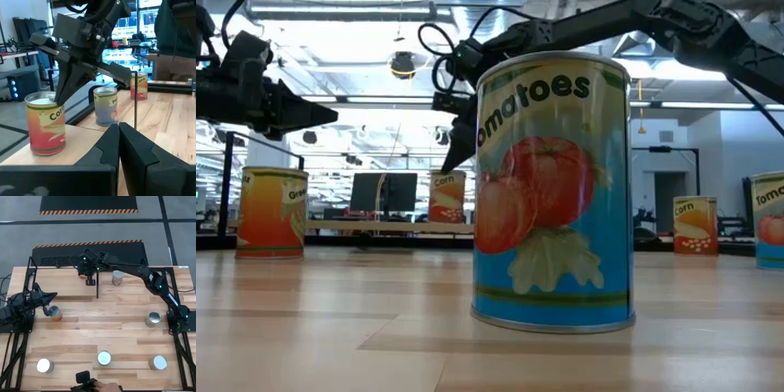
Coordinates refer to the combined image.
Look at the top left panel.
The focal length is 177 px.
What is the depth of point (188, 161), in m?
0.351
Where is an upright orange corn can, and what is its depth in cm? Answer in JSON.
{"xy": [45, 125], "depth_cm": 32.2}
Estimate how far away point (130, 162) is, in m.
0.078
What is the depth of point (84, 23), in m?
0.251
